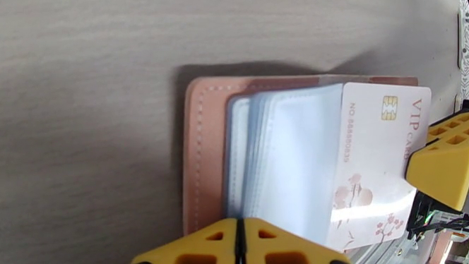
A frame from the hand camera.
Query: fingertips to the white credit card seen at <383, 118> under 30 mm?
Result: no
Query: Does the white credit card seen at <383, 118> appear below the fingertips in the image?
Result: no
